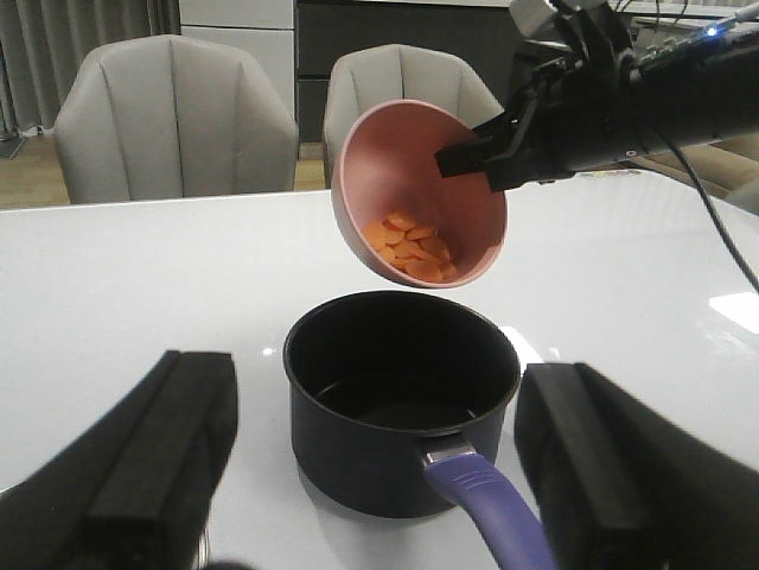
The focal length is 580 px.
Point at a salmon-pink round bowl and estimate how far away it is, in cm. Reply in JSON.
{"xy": [386, 172], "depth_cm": 42.9}
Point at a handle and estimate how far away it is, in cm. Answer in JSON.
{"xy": [465, 480], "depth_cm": 31.4}
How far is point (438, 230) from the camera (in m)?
0.43
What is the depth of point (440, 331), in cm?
47.8
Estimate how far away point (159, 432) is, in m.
0.09
